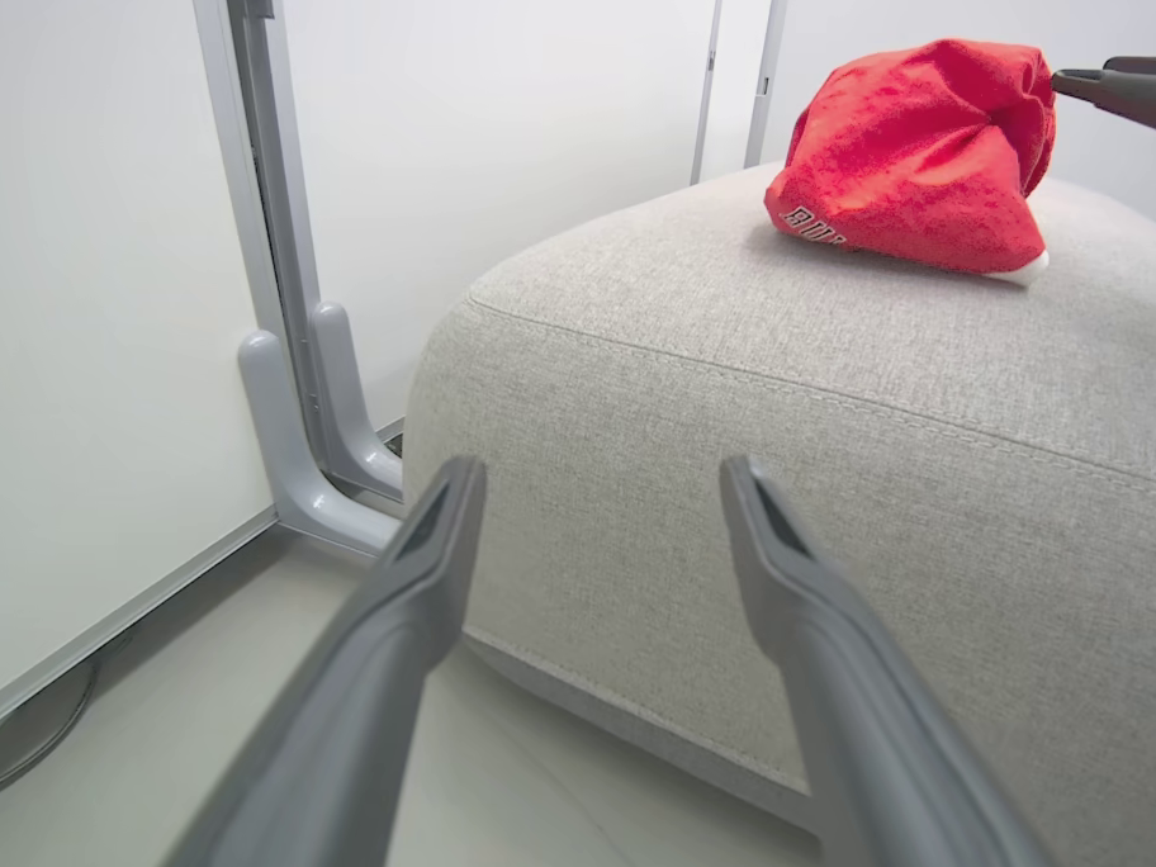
Q1. Edge to edge, how wide is the red garment? (in centimetres) Return JSON.
A1. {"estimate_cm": 14.4}

Q2. Compute the depth of the grey seat in camera coordinates. (in centimetres) Return JSON.
A2. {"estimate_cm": 23.3}

